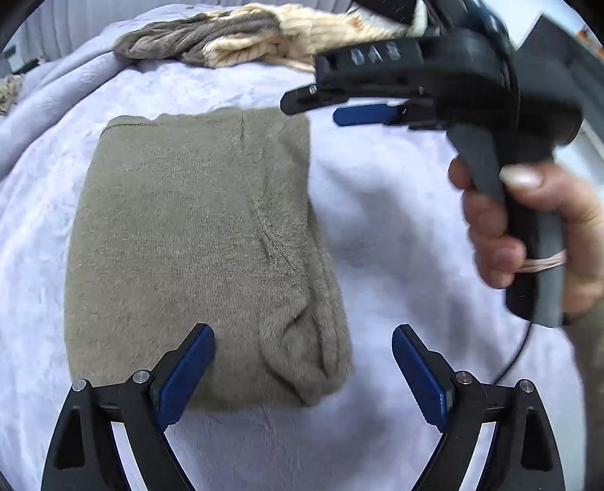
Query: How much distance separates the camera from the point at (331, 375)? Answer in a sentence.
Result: Looking through the camera, the point at (331, 375) is about 6.3 inches away.
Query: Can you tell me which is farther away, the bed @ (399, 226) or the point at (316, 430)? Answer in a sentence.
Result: Looking at the bed @ (399, 226) and the point at (316, 430), the one further back is the bed @ (399, 226).
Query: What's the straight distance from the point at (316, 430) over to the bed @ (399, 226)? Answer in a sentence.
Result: The estimated distance from the bed @ (399, 226) to the point at (316, 430) is 8.3 inches.
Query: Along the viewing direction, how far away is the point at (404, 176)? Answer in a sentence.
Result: From the lens, the point at (404, 176) is about 11.4 inches away.
